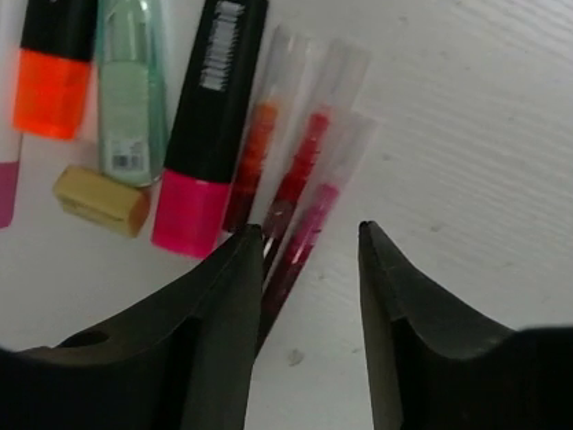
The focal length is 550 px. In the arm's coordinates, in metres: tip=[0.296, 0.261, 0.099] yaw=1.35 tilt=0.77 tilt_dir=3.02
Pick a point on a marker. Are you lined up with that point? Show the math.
Marker: at (4, 140)
Going straight down, the gripper lands at: (334, 194)
Error right in the picture ≈ -0.135 m
Error up in the picture ≈ 0.022 m
Picture right, in the arm's axes = (cos(yaw), sin(yaw)) = (cos(1.35), sin(1.35)) = (0.219, 0.976)
Picture up, in the arm's axes = (-sin(yaw), cos(yaw)) = (-0.976, 0.219)
Move = error right × picture right + error up × picture up = -0.135 × (0.219, 0.976) + 0.022 × (-0.976, 0.219) = (-0.051, -0.127) m
Target = tip + move = (0.296, 0.261) + (-0.051, -0.127) = (0.245, 0.134) m
Length of the move = √((-0.051)² + (-0.127)²) = 0.137 m
Lined up (within 0.02 m)? 0.137 ≥ 0.02, so no
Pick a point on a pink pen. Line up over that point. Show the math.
Pink pen: at (356, 133)
Going straight down, the gripper lands at: (334, 194)
Error right in the picture ≈ 0.009 m
Error up in the picture ≈ 0.024 m
Picture right, in the arm's axes = (cos(yaw), sin(yaw)) = (cos(1.35), sin(1.35)) = (0.219, 0.976)
Picture up, in the arm's axes = (-sin(yaw), cos(yaw)) = (-0.976, 0.219)
Move = error right × picture right + error up × picture up = 0.009 × (0.219, 0.976) + 0.024 × (-0.976, 0.219) = (-0.021, 0.014) m
Target = tip + move = (0.296, 0.261) + (-0.021, 0.014) = (0.275, 0.275) m
Length of the move = √((-0.021)² + 0.014²) = 0.025 m
Lined up before moving (within 0.02 m)? 0.025 ≥ 0.02, so no
